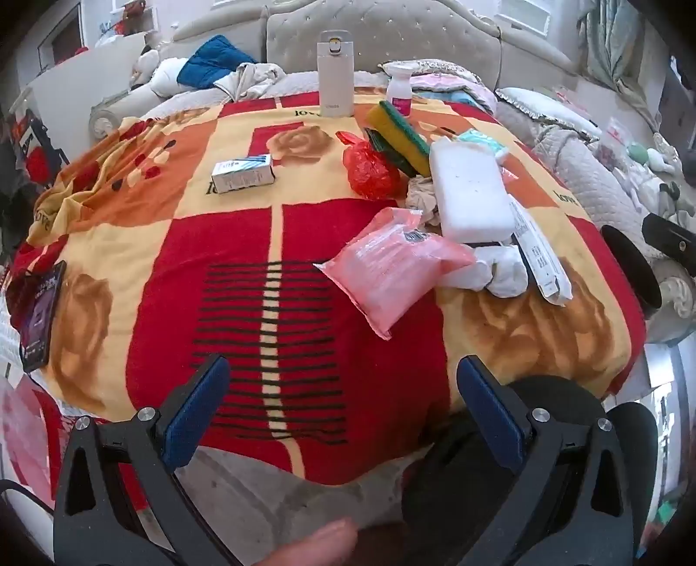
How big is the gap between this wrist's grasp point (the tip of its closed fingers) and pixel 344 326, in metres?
0.05

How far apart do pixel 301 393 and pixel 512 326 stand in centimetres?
16.8

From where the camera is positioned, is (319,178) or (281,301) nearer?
(281,301)

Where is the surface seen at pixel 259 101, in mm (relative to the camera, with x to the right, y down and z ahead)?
(-202, -438, 509)

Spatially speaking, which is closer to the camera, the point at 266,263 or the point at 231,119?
the point at 266,263

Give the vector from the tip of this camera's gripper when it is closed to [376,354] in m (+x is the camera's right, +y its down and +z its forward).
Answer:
(0.022, 0.011, 0.041)

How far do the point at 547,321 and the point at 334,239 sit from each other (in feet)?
0.68

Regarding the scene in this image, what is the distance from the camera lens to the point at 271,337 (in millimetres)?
182

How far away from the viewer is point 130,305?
193 millimetres

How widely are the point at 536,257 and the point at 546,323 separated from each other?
59 millimetres

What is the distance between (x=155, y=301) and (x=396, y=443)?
228 millimetres

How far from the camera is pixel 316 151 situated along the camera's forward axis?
33.6 centimetres

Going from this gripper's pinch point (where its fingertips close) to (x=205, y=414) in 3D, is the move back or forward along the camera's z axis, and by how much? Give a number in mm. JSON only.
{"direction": "back", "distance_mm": 48}

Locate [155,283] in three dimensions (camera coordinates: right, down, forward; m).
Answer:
(-0.178, -0.001, 0.207)

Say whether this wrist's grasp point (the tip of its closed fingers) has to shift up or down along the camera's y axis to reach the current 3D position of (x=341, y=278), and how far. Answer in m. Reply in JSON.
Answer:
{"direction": "up", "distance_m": 0.039}

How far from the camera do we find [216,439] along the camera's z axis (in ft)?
0.50

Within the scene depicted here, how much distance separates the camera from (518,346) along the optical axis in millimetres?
174

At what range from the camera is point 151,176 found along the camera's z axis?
311 millimetres

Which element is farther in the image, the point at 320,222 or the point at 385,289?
the point at 320,222

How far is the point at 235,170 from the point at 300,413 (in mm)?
256

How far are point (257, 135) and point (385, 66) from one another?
1260mm

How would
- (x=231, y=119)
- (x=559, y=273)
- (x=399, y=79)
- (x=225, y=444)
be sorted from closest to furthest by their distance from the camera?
(x=225, y=444) → (x=559, y=273) → (x=399, y=79) → (x=231, y=119)

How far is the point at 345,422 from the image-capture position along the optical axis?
15.5 centimetres

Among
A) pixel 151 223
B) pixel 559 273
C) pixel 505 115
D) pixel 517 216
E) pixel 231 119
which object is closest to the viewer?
pixel 559 273

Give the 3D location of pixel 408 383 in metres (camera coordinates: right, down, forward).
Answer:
(0.041, 0.063, 0.161)

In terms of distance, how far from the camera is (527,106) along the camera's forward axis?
1.01 metres

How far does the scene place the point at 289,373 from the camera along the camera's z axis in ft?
0.55
